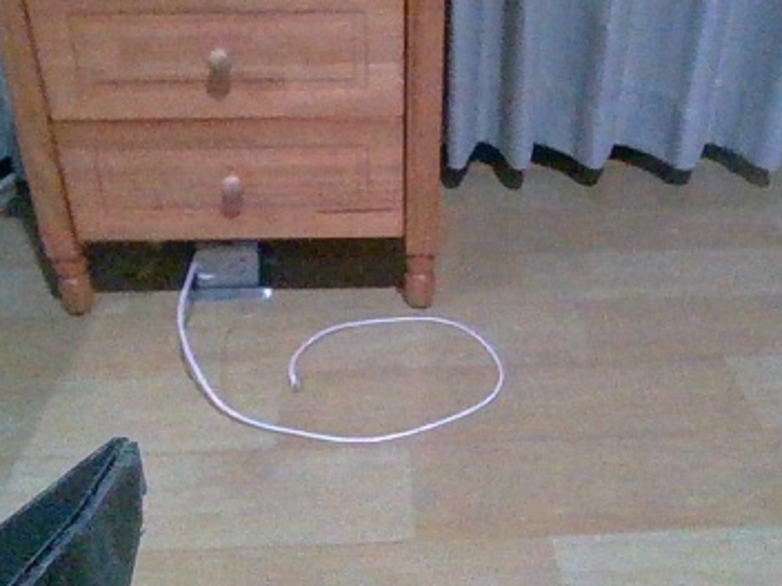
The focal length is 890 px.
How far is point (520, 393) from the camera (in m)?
0.968
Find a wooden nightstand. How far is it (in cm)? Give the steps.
Position in the image: (218, 21)
Endpoints: (7, 77), (443, 72)
Apparent size = sqrt((443 - 7)**2 + (77 - 72)**2) = 436 px
True size ~ 45.0 cm
Distance = focal length * true size / apparent size = 890 * 45.0 / 436 = 91.9 cm
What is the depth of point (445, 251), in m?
1.223
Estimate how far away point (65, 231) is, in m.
1.003
